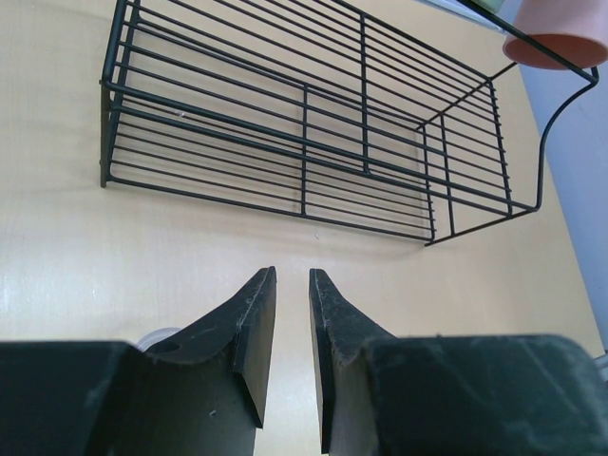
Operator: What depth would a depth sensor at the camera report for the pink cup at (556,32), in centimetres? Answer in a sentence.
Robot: I'd say 30.3 centimetres.
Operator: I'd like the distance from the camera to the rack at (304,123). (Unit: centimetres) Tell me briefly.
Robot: Somewhere near 47.4 centimetres.
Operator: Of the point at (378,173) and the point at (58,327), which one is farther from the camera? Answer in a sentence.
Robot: That would be the point at (378,173).
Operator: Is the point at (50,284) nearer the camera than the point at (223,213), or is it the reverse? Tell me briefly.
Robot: The point at (50,284), I think.
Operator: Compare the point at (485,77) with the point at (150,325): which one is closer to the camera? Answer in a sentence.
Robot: The closer one is the point at (150,325).
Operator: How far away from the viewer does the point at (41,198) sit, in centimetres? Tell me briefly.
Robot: About 32.8 centimetres.
